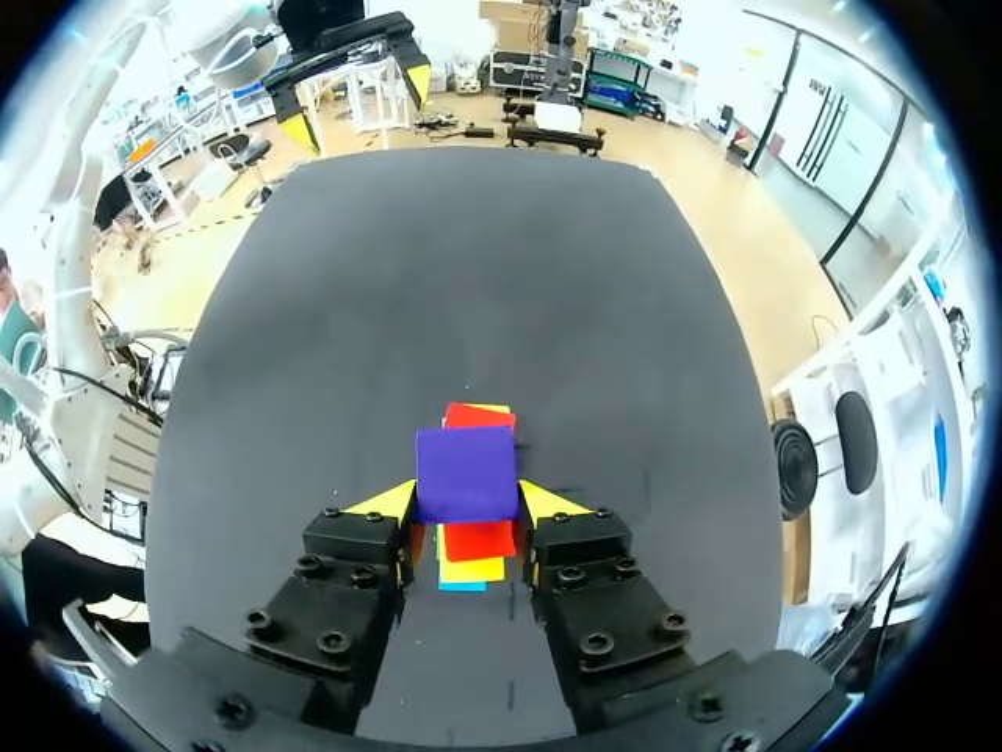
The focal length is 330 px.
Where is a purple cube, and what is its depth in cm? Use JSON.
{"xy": [467, 478], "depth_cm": 9.0}
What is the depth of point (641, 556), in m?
0.21
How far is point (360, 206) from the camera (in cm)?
39.5
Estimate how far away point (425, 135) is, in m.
2.12
